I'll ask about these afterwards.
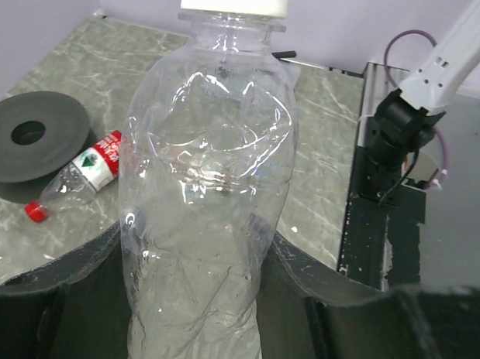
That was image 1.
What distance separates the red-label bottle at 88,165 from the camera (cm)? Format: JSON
{"answer_cm": 50.7}
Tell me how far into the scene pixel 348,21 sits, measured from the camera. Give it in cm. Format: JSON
{"answer_cm": 74.7}
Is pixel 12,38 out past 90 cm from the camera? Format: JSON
{"answer": false}
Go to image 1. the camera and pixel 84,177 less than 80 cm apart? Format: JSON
{"answer": true}
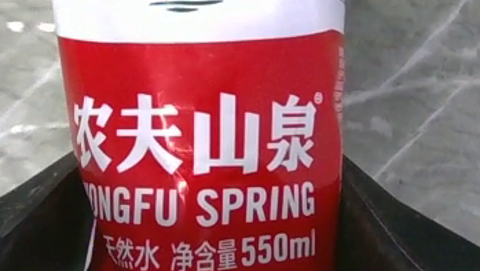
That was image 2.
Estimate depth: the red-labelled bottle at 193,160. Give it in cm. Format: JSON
{"answer_cm": 10.1}
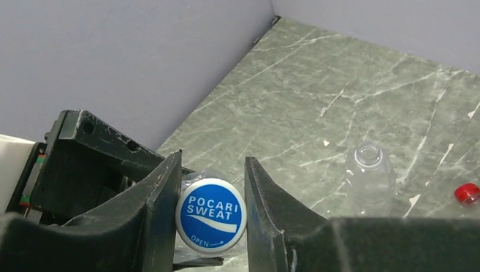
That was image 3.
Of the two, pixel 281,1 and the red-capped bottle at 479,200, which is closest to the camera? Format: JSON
{"answer": "red-capped bottle at 479,200"}
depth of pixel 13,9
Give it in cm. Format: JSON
{"answer_cm": 45.9}
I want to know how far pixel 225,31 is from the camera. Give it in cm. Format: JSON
{"answer_cm": 78.7}
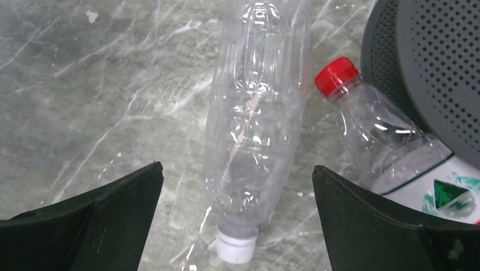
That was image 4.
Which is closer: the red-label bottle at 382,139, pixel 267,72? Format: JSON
{"answer": "red-label bottle at 382,139"}
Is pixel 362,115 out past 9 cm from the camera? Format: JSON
{"answer": true}
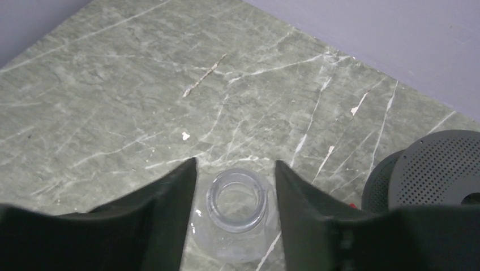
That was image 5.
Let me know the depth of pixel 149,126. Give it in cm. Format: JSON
{"answer_cm": 35.7}
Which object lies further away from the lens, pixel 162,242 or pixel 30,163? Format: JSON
{"answer": "pixel 30,163"}
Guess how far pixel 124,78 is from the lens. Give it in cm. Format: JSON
{"answer_cm": 38.8}
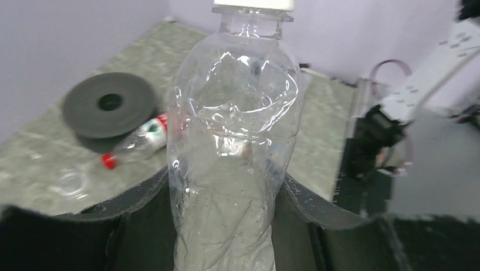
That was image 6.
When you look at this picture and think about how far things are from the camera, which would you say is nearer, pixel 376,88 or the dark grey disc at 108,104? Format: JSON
{"answer": "dark grey disc at 108,104"}
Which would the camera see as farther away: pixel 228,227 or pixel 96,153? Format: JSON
{"answer": "pixel 96,153"}
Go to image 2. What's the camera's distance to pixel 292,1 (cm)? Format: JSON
{"answer_cm": 10.1}
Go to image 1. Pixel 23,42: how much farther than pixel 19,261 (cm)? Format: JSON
{"answer_cm": 35.9}
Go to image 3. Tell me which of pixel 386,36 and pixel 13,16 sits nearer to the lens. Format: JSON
{"answer": "pixel 13,16"}
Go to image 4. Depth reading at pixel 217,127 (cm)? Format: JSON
{"answer_cm": 23.7}
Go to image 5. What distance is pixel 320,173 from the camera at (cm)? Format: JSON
{"answer_cm": 33.1}
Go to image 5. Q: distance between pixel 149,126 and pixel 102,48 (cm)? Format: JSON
{"answer_cm": 17.8}
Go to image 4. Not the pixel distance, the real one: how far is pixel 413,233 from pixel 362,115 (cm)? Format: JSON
{"answer_cm": 16.3}
